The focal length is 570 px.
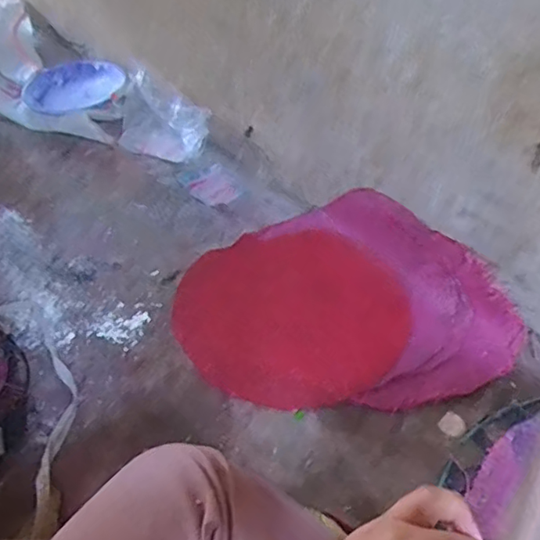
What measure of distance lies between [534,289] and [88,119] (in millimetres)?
886

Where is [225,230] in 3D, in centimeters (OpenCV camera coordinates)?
(-7.8, -7.0, 100.0)

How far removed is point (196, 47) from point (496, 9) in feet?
2.012

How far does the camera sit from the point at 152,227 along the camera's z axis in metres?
1.010

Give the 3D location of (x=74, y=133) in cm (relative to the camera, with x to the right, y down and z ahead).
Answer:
(-39.4, -27.6, 114.5)

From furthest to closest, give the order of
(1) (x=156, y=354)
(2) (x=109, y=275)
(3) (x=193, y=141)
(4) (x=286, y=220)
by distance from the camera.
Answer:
(3) (x=193, y=141) → (4) (x=286, y=220) → (2) (x=109, y=275) → (1) (x=156, y=354)

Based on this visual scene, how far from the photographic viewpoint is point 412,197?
85.0 cm

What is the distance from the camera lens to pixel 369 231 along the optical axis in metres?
0.909

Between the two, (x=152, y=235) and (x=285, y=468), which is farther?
(x=152, y=235)

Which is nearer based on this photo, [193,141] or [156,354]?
[156,354]

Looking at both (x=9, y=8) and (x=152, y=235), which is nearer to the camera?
(x=152, y=235)

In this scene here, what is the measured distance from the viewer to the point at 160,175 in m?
1.112

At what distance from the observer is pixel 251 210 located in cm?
104.3

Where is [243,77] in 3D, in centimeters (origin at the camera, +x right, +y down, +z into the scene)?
(-4.7, -33.6, 99.1)

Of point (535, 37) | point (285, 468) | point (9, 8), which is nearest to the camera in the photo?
point (535, 37)

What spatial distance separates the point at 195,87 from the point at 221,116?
0.092 meters

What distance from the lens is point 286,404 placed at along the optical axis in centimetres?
77.7

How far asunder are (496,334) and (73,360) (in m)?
0.606

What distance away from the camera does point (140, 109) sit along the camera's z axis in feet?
3.843

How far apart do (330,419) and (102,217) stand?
55.7 cm

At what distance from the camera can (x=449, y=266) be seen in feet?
2.806

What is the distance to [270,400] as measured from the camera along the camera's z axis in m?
0.776

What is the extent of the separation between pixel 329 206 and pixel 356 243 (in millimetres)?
97
